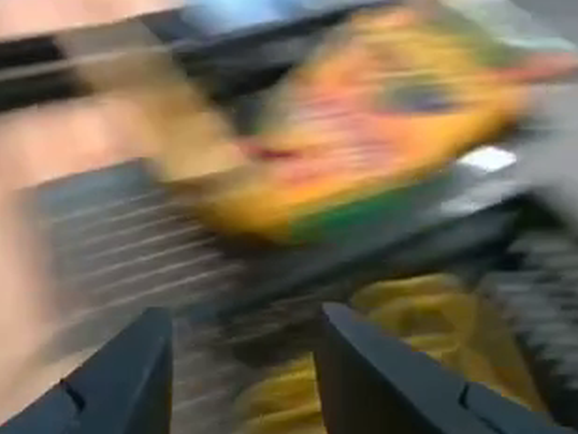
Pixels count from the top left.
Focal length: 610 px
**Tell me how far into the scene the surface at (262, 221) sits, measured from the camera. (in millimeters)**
200

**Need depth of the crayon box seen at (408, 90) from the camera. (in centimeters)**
26.8

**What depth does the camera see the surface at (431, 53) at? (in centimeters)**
27.8

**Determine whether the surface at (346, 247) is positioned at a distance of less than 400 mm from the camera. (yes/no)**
yes

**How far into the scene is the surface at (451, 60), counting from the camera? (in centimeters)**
27.5

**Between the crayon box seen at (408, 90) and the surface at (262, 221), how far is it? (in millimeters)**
105

